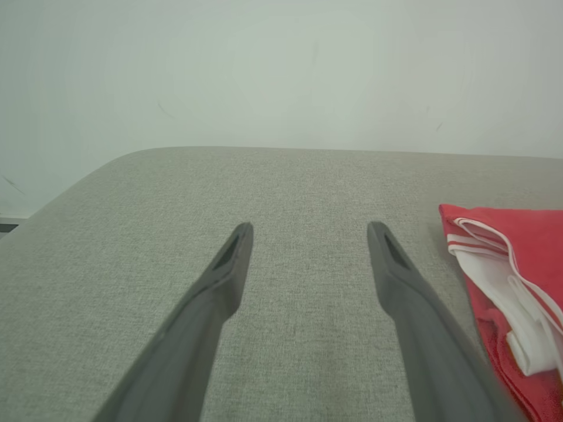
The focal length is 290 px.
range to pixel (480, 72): 53.4 centimeters.
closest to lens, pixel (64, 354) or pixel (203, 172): Pixel (64, 354).
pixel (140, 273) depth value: 24.0 centimeters.
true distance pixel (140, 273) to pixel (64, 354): 7.2 centimeters.
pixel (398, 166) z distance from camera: 38.7 centimeters.
